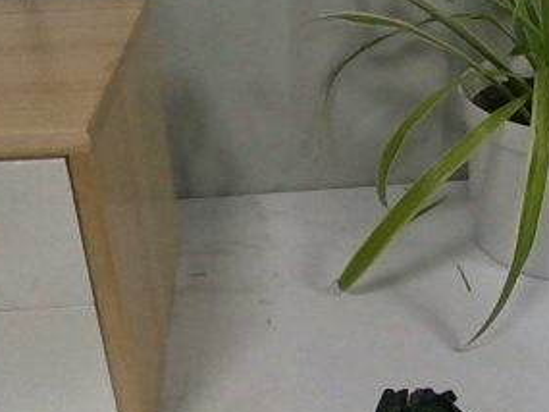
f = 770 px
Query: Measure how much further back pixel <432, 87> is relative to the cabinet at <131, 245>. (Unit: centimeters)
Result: 25.3
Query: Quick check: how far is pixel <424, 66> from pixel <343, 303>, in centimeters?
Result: 22.9
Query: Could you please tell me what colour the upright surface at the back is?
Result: Grey
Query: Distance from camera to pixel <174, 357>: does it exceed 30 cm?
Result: yes
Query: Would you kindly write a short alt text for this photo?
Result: A leafy green plant in a white pot stands to the right of a wooden unit with white front panels.
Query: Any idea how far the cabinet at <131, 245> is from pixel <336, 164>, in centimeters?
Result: 32.7
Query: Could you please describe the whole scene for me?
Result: On the left is a light wooden unit with white front panels, and on the right is a plant with long, arching green leaves in a white pot. They are on a pale surface with a few small marks or bits on it. Part of a dark, jagged-looking object shows at the bottom edge.
